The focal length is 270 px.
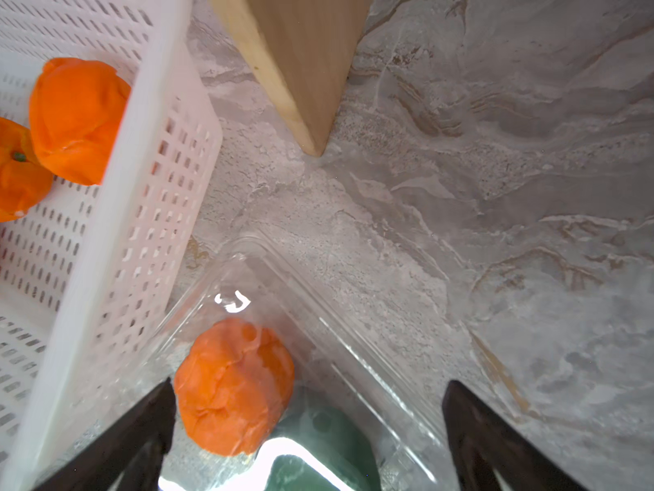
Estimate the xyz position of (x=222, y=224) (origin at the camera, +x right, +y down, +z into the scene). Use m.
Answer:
(-0.081, -0.016, 0.205)

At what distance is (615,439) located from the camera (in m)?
0.163

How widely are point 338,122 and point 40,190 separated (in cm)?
24.4

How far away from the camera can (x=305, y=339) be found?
0.191m

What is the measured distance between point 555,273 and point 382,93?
14.9 cm

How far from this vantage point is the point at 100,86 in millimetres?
161

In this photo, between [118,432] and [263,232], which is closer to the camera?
[118,432]

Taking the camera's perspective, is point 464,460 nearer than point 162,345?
Yes

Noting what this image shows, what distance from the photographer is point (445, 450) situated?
0.571ft

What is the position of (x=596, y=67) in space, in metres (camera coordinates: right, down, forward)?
(0.159, -0.099, 0.175)

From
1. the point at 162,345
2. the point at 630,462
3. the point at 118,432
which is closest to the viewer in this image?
the point at 118,432

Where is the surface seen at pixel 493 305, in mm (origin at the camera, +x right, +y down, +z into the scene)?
(99, 33, 175)

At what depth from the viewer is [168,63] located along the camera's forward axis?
0.340 feet

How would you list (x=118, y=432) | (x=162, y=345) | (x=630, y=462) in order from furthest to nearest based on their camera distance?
(x=162, y=345), (x=630, y=462), (x=118, y=432)

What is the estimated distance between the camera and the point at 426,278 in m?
0.182

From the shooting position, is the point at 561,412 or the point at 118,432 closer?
the point at 118,432

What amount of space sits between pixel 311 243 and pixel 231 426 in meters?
0.110

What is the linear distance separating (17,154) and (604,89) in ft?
1.314

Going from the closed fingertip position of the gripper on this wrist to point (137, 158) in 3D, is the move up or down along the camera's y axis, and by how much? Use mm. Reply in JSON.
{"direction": "up", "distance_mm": 81}

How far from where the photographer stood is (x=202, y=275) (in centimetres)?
20.5

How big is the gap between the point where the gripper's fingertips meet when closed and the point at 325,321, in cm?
9.4

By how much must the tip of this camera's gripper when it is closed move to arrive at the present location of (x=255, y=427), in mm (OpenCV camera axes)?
(-30, 38, 45)

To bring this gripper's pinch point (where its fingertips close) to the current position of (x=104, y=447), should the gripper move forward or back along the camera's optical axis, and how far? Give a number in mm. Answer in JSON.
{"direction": "back", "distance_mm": 32}

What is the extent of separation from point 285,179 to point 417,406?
165 millimetres

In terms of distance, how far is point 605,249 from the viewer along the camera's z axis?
0.554 feet

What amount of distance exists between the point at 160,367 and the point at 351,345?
0.149m

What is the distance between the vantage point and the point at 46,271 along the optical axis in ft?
0.732
